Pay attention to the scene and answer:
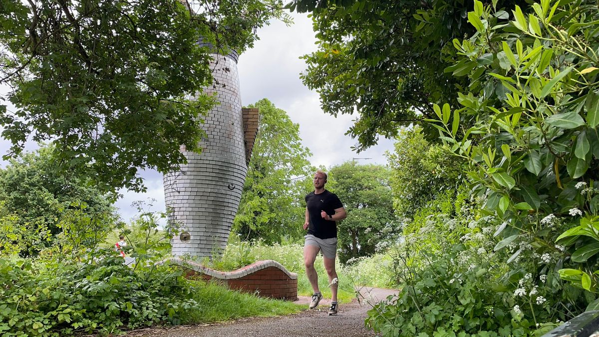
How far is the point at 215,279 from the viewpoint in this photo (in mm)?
6504

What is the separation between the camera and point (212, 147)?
824 centimetres

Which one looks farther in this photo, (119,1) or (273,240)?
(273,240)

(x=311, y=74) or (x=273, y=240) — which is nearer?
(x=311, y=74)

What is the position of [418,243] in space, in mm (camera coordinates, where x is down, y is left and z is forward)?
(707, -1123, 3688)

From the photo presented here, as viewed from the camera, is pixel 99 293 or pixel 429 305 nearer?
pixel 429 305

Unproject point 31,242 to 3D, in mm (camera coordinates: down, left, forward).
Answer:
(1084, 3937, 5734)

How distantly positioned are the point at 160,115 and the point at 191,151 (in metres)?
2.03

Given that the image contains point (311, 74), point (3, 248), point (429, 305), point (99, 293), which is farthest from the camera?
point (311, 74)

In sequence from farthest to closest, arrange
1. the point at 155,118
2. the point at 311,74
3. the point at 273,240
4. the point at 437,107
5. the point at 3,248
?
the point at 273,240 → the point at 311,74 → the point at 3,248 → the point at 155,118 → the point at 437,107

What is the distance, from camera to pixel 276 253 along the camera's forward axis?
419 inches

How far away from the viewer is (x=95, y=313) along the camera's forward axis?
404 centimetres

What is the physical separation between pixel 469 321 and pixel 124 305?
3411 millimetres

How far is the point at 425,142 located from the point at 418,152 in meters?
0.35

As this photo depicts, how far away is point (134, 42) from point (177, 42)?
2.00 feet

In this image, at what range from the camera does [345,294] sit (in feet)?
30.2

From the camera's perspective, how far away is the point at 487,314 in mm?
2600

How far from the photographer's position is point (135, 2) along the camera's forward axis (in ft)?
18.7

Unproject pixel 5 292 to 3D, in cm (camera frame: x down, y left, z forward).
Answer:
(118, 280, 373)

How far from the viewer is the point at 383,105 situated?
5941mm

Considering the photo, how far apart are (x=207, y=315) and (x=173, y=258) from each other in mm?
2488

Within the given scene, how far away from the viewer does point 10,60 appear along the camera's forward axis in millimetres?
5707

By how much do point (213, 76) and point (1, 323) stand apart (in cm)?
617
